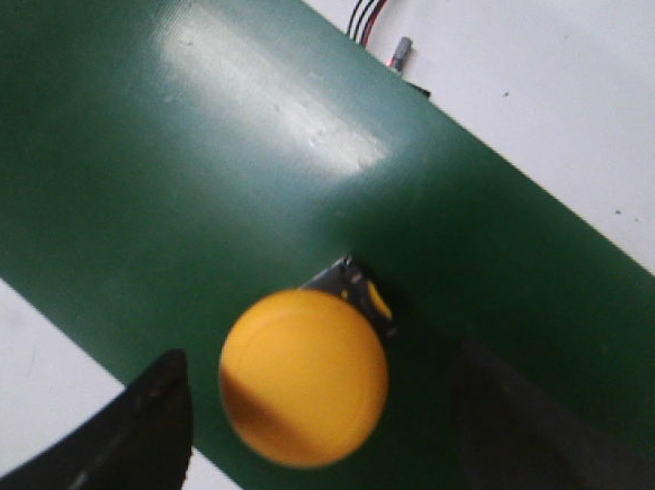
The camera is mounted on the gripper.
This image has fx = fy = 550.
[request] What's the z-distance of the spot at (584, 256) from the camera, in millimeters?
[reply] 179 millimeters or so.
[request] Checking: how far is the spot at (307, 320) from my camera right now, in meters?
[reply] About 0.116 meters.
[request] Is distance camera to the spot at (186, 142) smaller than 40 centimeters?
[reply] Yes
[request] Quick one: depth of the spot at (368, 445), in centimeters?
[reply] 19.4 centimeters or so.
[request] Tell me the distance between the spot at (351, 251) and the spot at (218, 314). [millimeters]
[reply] 53 millimeters or so.
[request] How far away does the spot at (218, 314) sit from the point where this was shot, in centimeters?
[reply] 19.6 centimeters from the camera.
